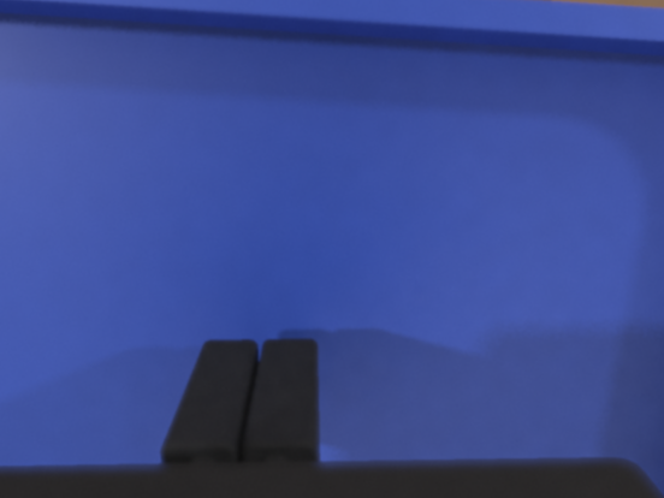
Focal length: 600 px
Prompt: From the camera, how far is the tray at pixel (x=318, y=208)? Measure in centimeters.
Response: 10.4 cm

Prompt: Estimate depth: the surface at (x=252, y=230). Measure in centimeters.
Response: 10.4 cm

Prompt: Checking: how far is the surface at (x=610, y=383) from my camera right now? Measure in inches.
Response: 4.5 in

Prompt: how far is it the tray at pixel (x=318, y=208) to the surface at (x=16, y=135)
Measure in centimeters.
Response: 5.3 cm

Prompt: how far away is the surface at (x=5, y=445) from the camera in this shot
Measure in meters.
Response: 0.114 m

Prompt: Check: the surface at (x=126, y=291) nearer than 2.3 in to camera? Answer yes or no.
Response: No

